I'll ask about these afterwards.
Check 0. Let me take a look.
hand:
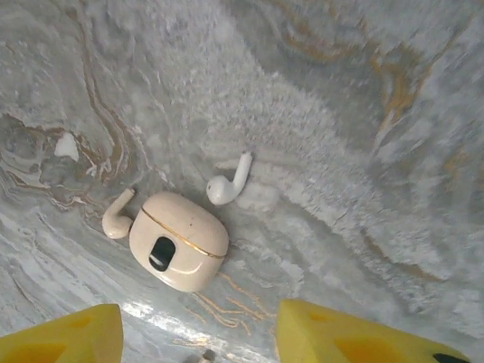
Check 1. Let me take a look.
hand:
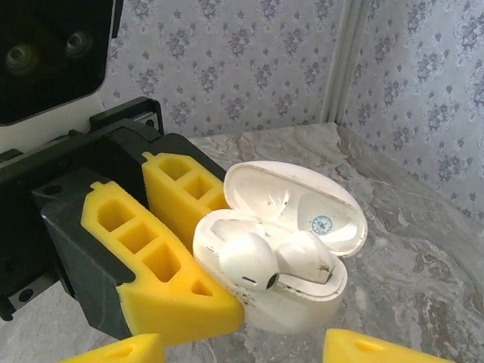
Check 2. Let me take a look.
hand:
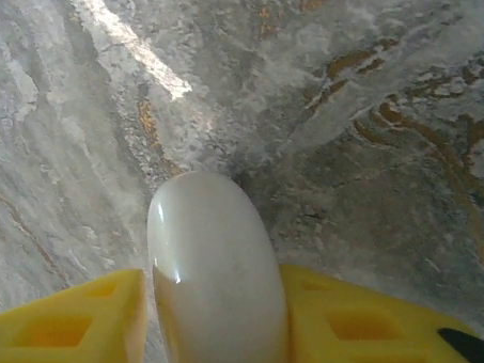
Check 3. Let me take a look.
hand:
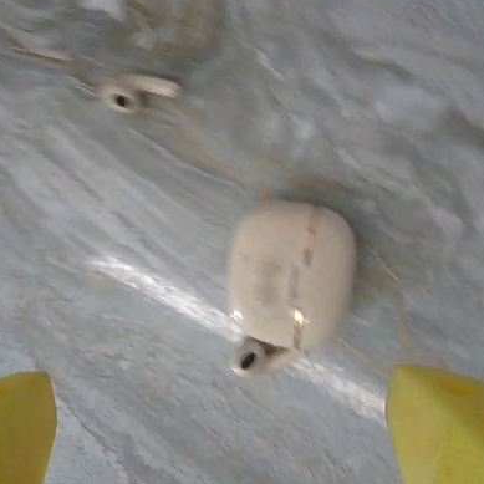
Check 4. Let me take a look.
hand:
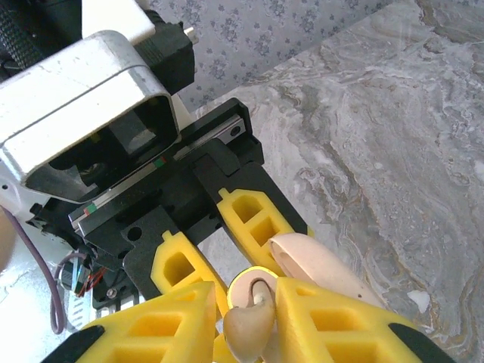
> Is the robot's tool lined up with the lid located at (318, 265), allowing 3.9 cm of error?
Yep.
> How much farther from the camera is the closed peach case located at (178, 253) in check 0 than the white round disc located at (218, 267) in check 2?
11.1 cm.
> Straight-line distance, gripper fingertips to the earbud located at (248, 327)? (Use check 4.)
1.1 cm.
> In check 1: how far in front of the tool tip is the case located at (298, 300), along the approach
0.9 cm.
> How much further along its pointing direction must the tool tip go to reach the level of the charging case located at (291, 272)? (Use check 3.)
7.3 cm.
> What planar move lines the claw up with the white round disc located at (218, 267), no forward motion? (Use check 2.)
Right by 0.1 cm; up by 2.2 cm.
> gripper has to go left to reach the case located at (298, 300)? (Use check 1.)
Nope.
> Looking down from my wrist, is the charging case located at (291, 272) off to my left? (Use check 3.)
Nope.
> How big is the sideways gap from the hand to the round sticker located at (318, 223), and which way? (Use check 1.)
Right by 2.3 cm.
